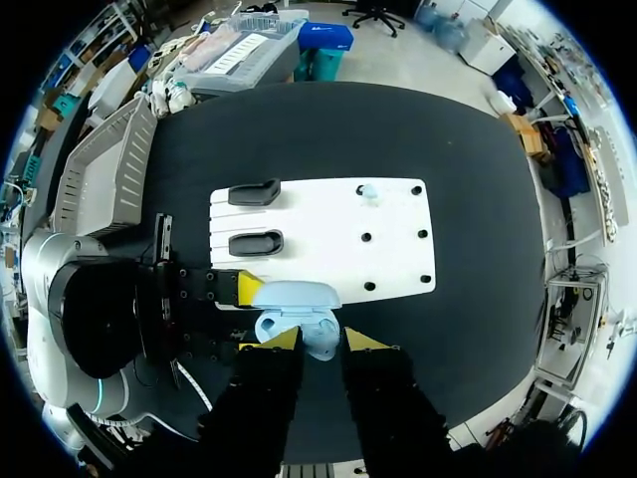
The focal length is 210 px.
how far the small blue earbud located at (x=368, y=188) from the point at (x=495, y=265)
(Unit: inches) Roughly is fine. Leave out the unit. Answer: 11
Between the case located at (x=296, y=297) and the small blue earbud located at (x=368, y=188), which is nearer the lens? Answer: case
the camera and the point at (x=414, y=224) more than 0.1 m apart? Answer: Yes.
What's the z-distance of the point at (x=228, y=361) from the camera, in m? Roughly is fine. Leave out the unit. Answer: 0.11
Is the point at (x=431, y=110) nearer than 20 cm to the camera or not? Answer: No.
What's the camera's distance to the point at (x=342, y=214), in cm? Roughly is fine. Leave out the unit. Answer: 26
